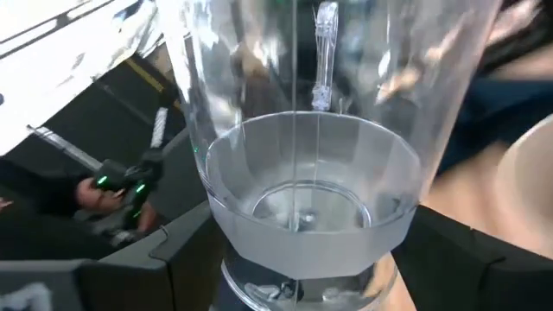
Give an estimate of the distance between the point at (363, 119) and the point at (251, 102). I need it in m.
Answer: 0.029 m
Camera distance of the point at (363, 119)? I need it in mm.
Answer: 71 mm
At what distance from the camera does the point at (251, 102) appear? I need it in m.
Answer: 0.071 m
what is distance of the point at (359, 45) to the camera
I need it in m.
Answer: 0.060 m
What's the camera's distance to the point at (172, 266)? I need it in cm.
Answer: 6.0 cm
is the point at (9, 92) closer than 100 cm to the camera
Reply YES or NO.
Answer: NO
